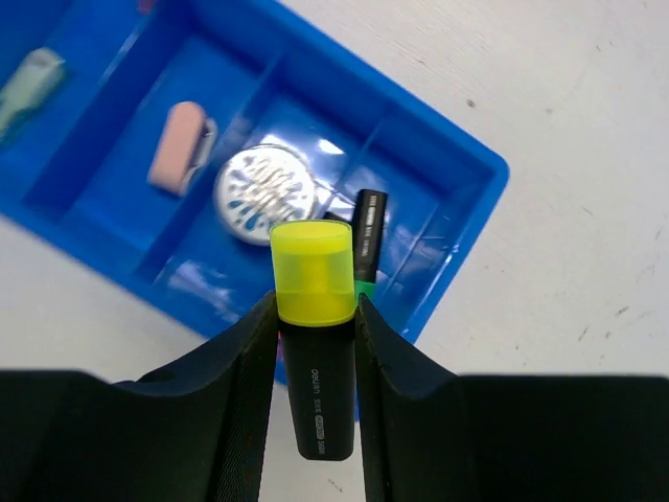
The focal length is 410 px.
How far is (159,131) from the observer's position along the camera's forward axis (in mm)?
316

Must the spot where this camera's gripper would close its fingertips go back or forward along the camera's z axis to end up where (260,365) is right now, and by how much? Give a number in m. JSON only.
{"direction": "back", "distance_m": 0.055}

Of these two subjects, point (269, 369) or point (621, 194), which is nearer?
point (269, 369)

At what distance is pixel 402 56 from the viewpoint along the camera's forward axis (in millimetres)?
345

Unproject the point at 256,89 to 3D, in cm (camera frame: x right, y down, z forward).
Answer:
(-5.2, -11.2, 27.2)

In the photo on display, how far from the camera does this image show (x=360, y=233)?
31.8cm

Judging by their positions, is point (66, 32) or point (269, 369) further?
point (66, 32)

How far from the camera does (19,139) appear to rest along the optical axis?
0.303m

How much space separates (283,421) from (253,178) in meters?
0.200

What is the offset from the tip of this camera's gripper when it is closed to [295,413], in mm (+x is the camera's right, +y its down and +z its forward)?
(-9, 44, 9)

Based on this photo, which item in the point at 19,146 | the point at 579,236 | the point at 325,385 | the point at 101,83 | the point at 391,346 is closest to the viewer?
the point at 391,346

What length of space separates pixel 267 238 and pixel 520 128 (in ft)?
0.823

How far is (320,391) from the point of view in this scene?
0.149 meters

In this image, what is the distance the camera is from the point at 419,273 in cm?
29.3

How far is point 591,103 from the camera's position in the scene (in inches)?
14.43

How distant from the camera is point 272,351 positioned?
11.2cm

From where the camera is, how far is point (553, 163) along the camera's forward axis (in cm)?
36.2

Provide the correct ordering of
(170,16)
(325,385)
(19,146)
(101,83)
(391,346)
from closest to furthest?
(391,346) < (325,385) < (101,83) < (170,16) < (19,146)

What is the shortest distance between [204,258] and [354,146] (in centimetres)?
15.1

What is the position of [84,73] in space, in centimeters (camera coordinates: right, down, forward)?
(-19.2, -14.0, 30.9)

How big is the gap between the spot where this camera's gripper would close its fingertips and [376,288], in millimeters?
192

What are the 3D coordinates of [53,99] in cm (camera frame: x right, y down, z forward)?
(-21.3, -11.9, 30.6)

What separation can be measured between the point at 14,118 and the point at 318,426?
312 mm

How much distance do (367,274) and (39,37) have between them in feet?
0.979

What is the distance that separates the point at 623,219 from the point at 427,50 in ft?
0.769

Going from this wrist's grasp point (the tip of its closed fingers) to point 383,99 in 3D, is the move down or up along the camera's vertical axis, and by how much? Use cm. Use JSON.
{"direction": "up", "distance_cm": 11.9}

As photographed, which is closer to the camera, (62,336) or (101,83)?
(101,83)
